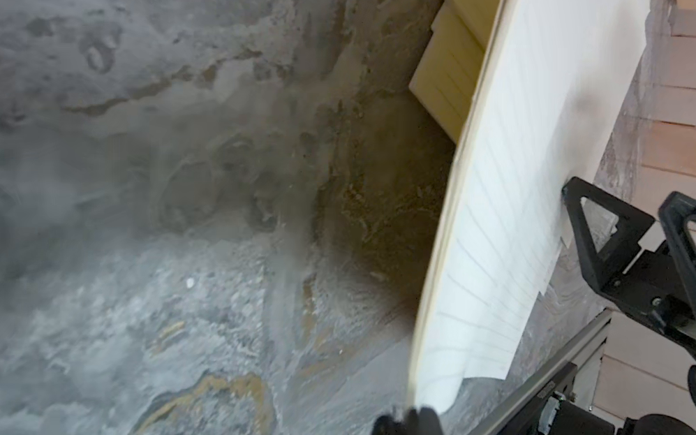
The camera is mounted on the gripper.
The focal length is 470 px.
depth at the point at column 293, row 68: 136 mm
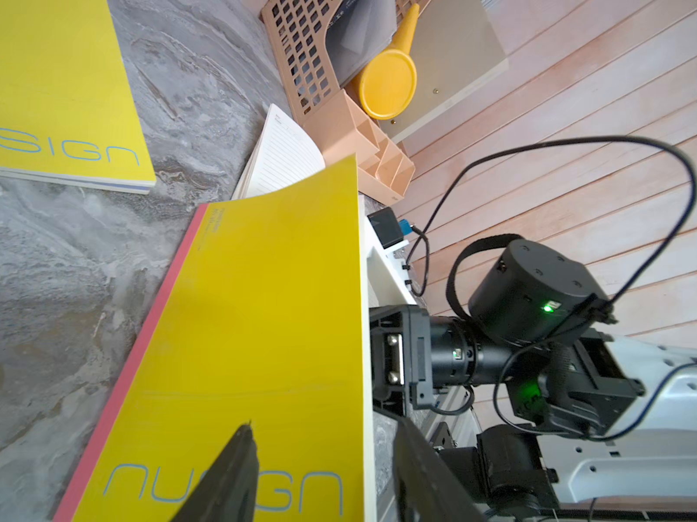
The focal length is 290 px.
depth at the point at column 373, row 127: 517 mm
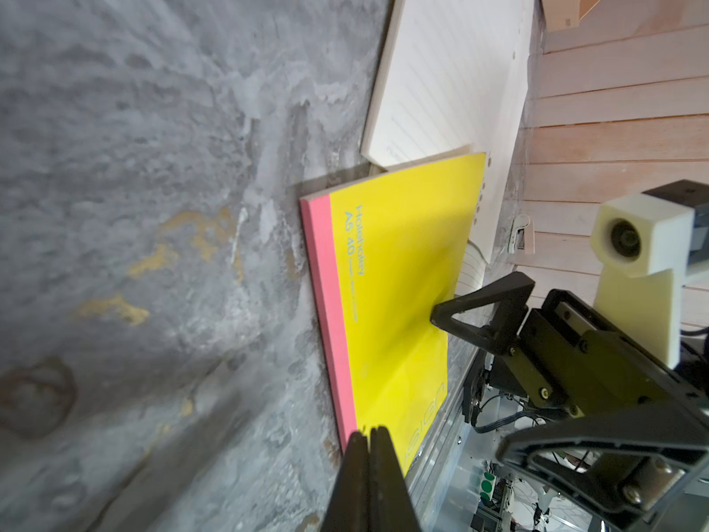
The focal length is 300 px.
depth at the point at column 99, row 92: 58 mm
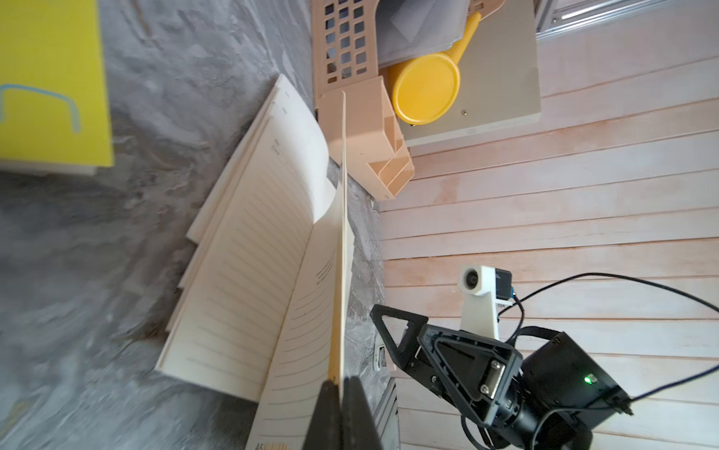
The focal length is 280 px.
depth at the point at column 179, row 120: 173 mm
